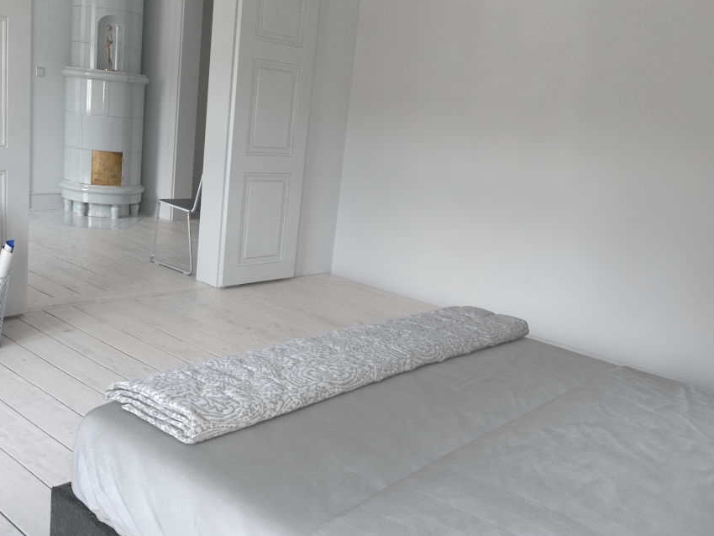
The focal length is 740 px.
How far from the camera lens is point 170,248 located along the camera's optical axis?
6.00m

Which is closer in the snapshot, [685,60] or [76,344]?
[76,344]

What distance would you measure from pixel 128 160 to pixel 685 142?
4.88 metres

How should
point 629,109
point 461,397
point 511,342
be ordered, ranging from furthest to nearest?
point 629,109 → point 511,342 → point 461,397

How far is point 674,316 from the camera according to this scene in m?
4.15

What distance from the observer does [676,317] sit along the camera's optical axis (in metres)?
4.14

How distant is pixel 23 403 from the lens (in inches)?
113

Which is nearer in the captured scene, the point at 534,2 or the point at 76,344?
the point at 76,344

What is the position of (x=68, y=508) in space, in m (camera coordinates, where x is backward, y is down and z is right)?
(-1.68, 0.55, -0.66)

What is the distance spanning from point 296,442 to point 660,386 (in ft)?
3.62

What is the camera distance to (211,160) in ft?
15.9

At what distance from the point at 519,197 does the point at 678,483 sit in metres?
3.37

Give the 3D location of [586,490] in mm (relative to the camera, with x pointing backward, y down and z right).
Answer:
(-1387, 414, 427)

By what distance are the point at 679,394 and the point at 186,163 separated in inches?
234

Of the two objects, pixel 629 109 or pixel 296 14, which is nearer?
pixel 629 109

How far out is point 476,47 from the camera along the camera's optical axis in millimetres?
4799

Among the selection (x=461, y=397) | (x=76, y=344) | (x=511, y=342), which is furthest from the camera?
(x=76, y=344)

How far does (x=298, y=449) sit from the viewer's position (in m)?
1.55

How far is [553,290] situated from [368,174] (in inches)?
64.5

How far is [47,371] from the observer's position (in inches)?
126

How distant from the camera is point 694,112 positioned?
400 centimetres

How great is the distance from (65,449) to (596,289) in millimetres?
3106

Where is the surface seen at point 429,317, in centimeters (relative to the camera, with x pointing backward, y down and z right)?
(-250, 16, 24)
